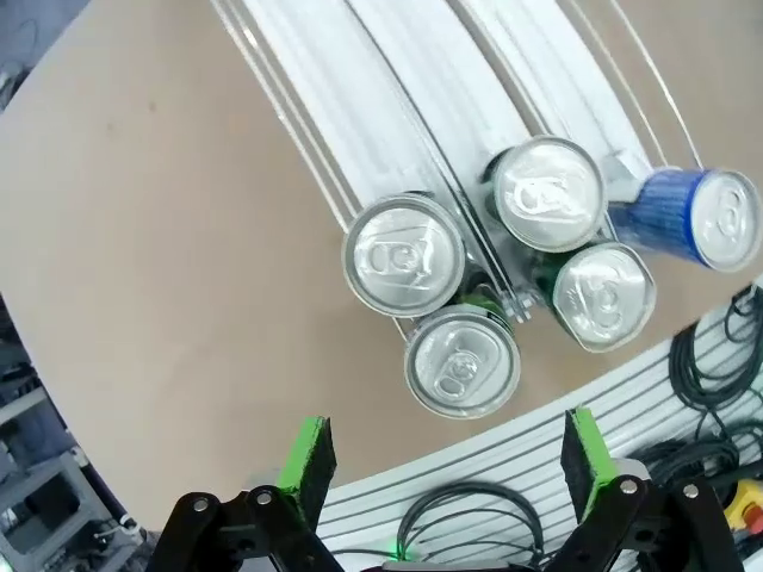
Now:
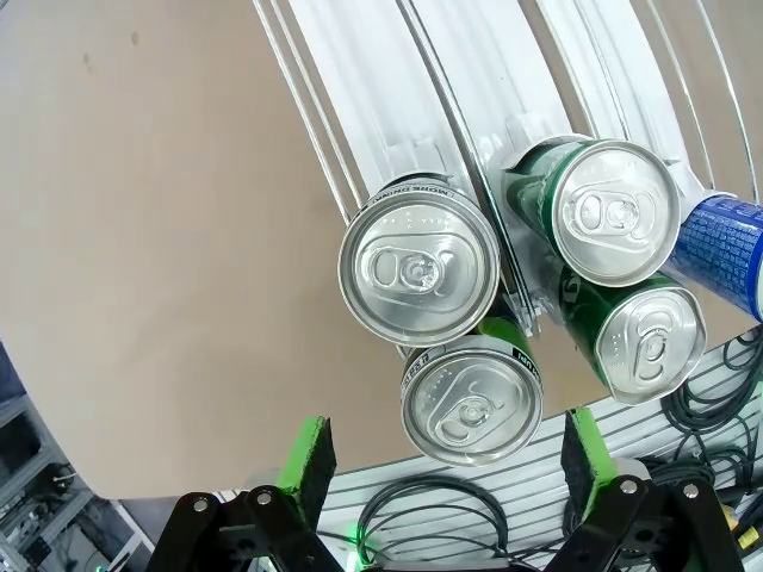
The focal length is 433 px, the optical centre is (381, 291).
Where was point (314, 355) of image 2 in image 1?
[337, 366]
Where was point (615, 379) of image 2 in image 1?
[579, 330]
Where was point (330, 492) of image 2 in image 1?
[369, 508]
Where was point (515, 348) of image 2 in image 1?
[489, 311]
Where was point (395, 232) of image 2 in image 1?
[382, 231]
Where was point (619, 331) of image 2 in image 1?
[572, 287]
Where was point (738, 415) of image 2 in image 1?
[751, 387]
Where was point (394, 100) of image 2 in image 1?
[380, 137]
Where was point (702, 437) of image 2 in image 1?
[720, 415]
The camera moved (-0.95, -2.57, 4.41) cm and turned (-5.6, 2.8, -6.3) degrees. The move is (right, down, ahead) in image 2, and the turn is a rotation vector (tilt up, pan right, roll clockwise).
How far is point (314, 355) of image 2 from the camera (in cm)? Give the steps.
In image 1: (337, 366)
Lens distortion: small
Without the rotation = (337, 366) rotated by (5.6, -2.8, 6.3) degrees = (311, 317)
Parallax in y = 317 - 355 = -38 px
Pixels from centre = 317 - 291 = 26 px
Depth = (focal length * move down - pixels from centre * move ahead) / parallax = (433 * (-2.57) - 26 * 4.41) / (-38) = (-1112.81 - 114.66) / (-38) = -1227.47 / (-38) = 32.3 cm
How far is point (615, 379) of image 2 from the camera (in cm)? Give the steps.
In image 1: (579, 330)
Lens distortion: too large to triangulate
Estimated depth: about 14.9 cm
